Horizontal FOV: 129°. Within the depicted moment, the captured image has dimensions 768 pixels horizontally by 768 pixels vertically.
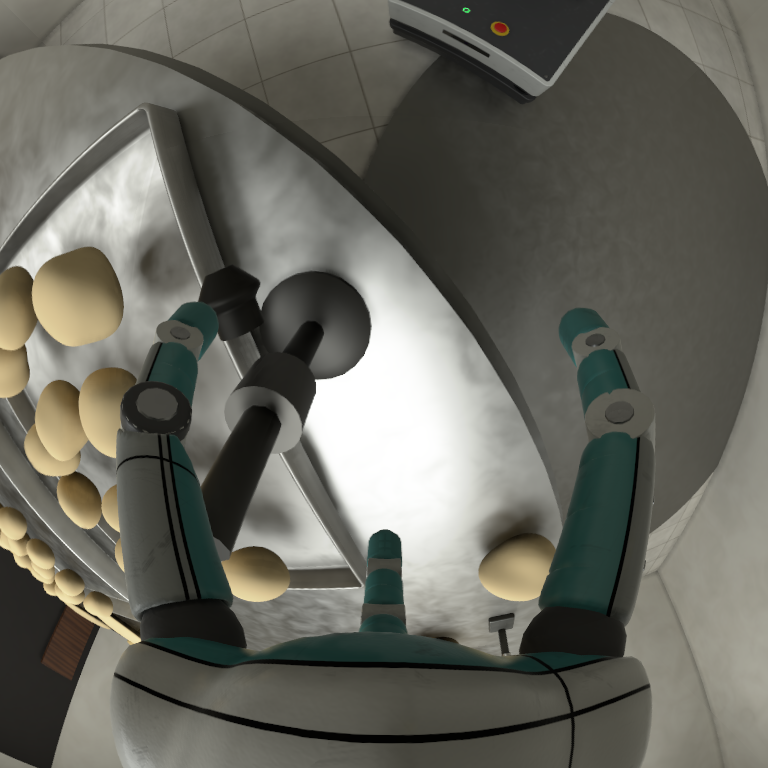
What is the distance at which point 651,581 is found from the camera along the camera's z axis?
2.245 meters

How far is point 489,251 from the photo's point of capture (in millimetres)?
1028

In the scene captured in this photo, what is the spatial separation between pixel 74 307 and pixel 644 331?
5.378 feet

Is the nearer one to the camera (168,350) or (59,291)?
(168,350)

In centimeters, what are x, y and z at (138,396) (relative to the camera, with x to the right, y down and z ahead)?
(-5.6, 0.3, 6.4)

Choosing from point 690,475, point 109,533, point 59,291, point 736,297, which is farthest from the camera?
point 690,475

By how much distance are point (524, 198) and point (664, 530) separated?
272.1 cm

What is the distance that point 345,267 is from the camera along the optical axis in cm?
26.7

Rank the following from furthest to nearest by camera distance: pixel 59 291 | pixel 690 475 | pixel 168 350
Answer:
pixel 690 475 → pixel 59 291 → pixel 168 350

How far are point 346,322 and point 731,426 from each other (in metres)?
2.562

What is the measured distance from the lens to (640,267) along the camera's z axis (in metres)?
1.002

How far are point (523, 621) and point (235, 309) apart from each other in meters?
0.891

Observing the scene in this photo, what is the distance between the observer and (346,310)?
0.271m

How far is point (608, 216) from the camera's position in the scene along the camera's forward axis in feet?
3.034

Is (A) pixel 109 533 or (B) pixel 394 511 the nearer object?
(B) pixel 394 511

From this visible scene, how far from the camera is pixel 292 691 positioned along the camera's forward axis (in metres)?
0.019

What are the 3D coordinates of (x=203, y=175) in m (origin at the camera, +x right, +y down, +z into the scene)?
(-0.153, -0.177, 0.224)

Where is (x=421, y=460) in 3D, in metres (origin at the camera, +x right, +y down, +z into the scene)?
(0.041, 0.084, 0.369)

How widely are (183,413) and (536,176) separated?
1.192 metres

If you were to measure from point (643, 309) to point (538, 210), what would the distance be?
2.041ft

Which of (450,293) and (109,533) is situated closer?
(450,293)

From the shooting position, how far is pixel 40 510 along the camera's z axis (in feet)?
1.441

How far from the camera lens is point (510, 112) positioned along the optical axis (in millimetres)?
785
